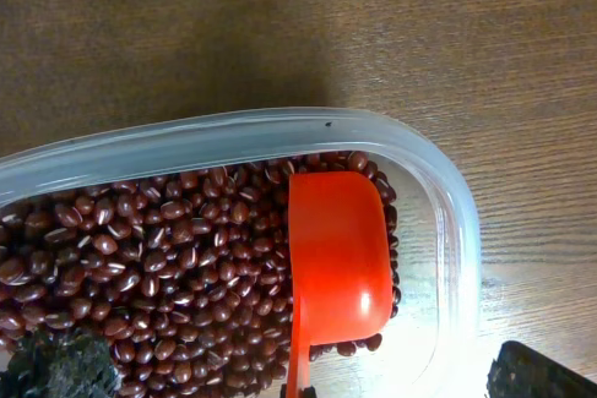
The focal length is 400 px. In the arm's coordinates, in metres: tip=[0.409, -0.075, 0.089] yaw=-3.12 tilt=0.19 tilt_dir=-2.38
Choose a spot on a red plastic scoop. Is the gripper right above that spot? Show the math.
Red plastic scoop: pixel (338, 244)
Where the gripper would land: (286, 267)
Gap right in the picture ≈ 0.014 m
Gap up in the picture ≈ 0.017 m
Picture right, in the arm's axes = (cos(yaw), sin(yaw)) = (cos(-3.12), sin(-3.12)) = (-1.000, -0.022)
Picture up, in the arm's axes = (-sin(yaw), cos(yaw)) = (0.022, -1.000)
Move = gap right * picture right + gap up * picture up = 0.014 * (-1.000, -0.022) + 0.017 * (0.022, -1.000) = (-0.014, -0.017) m
New position = tip + move = (0.409, -0.075) + (-0.014, -0.017) = (0.395, -0.092) m
Distance to move = sqrt((-0.014)^2 + (-0.017)^2) = 0.022 m
Lined up (within 0.02 m)? 0.022 >= 0.02, so no
